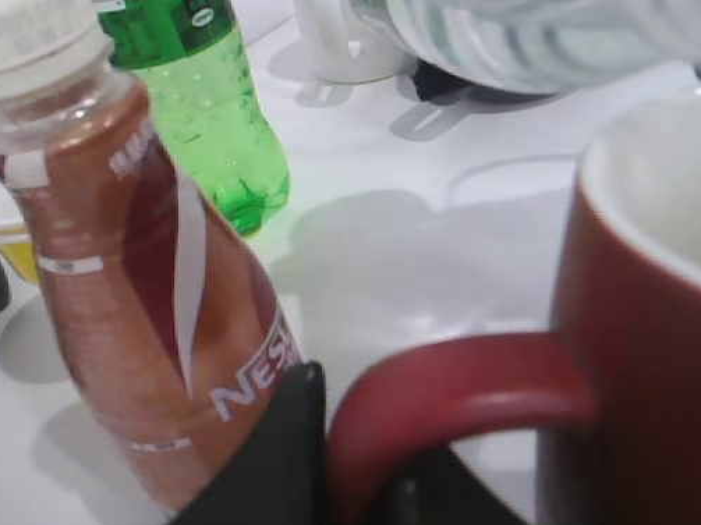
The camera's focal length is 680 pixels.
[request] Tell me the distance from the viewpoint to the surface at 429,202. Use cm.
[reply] 31.8 centimetres from the camera.
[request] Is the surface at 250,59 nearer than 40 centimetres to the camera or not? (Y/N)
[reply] N
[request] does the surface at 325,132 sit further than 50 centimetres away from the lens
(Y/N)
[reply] N
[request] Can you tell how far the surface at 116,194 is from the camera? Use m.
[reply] The surface at 116,194 sits about 0.141 metres away.
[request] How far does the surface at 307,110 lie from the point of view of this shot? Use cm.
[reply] 42.3 centimetres from the camera.
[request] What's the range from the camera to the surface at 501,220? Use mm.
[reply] The camera is 296 millimetres from the surface at 501,220.
